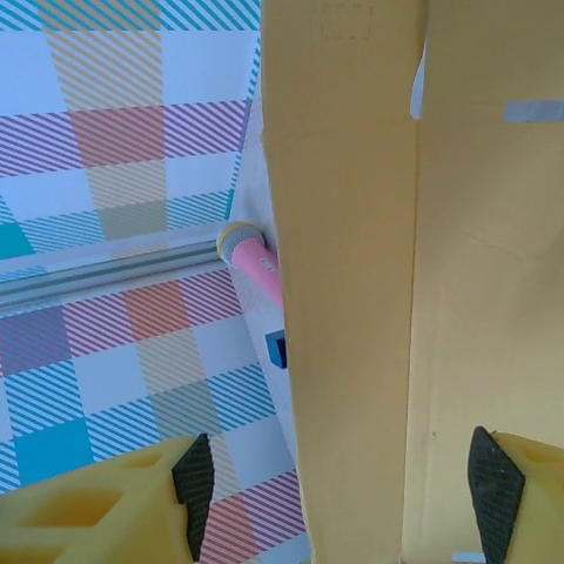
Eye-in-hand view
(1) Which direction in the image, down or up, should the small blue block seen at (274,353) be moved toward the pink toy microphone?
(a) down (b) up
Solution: b
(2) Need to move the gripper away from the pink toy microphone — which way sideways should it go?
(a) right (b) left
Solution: a
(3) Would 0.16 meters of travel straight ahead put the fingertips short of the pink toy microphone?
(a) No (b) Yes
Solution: b
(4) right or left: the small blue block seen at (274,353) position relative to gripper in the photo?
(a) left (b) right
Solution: a
